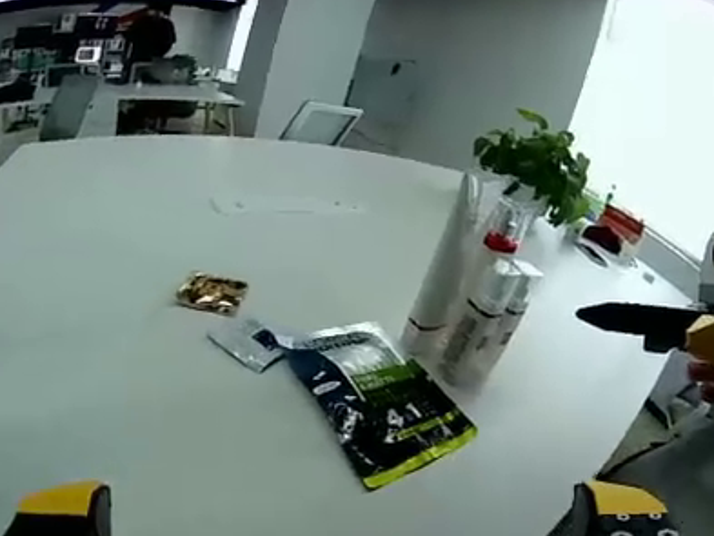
(1) Taking the round white table near x=80, y=300 as the reference, how far behind it is the point at x=311, y=84 in depth?
[a] 0.753 metres
[b] 1.130 metres
[c] 2.550 metres
[d] 1.698 metres
Solution: [c] 2.550 metres
(2) Checking: how far is the point at x=166, y=535 from my camera right now?
[a] 0.076 metres
[b] 0.109 metres
[c] 0.157 metres
Solution: [c] 0.157 metres
(3) Camera distance of the point at x=335, y=175?
[a] 1.334 metres
[b] 0.930 metres
[c] 1.915 metres
Solution: [b] 0.930 metres
(4) Who is nearer to the camera, the point at x=478, y=320 or the point at x=164, y=128?
[a] the point at x=164, y=128
[b] the point at x=478, y=320
Solution: [b] the point at x=478, y=320
(5) Next, the distance between the point at x=166, y=535 and the round white table near x=80, y=300.
[a] 0.521 metres
[b] 0.120 metres
[c] 0.250 metres
[d] 1.083 metres
Solution: [c] 0.250 metres
(6) Measure the point at x=298, y=120 to the point at x=164, y=128, straight line.
[a] 4.853 metres
[b] 2.501 metres
Solution: [b] 2.501 metres
(7) farther from camera: the point at x=133, y=224 or the point at x=298, y=120?
[a] the point at x=133, y=224
[b] the point at x=298, y=120
Solution: [b] the point at x=298, y=120
(8) Estimate the true distance between the point at x=133, y=224 and the point at x=311, y=84.
[a] 2.786 metres
[b] 1.461 metres
Solution: [a] 2.786 metres
